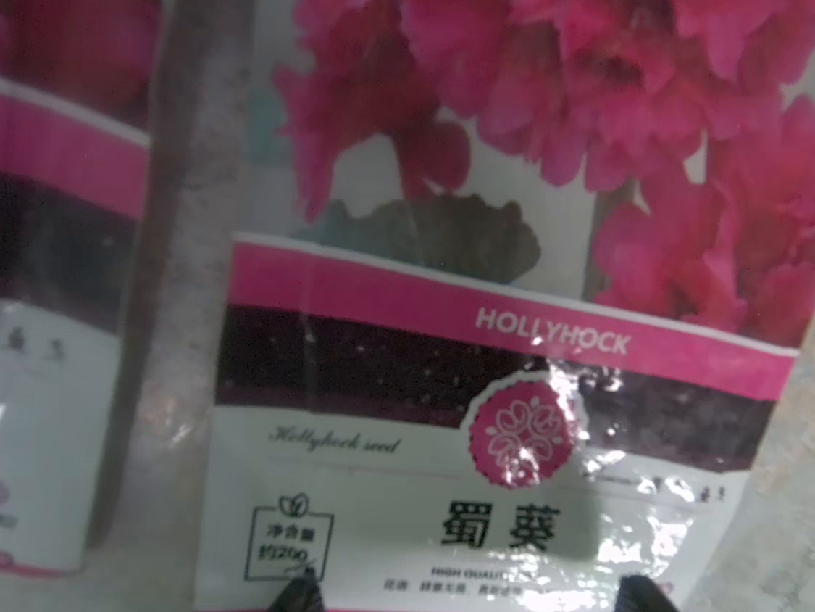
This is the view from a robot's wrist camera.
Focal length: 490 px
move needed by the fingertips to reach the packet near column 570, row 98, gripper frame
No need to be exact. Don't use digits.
Right by two centimetres, then up by eight centimetres, then forward by two centimetres.
